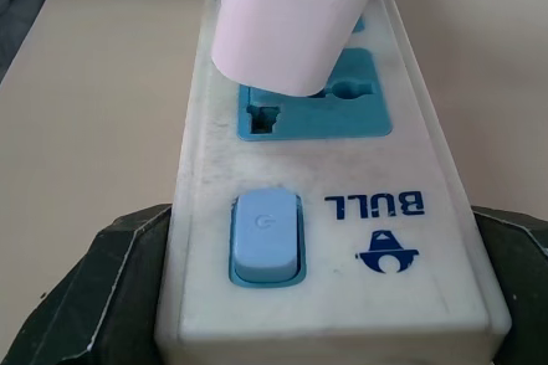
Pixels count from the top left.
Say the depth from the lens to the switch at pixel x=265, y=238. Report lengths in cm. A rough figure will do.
8 centimetres
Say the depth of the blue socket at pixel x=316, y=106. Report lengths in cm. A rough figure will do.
11 centimetres
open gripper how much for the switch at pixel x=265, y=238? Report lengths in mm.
12 millimetres
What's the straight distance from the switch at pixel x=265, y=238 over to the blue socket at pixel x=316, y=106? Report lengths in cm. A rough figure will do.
4 centimetres
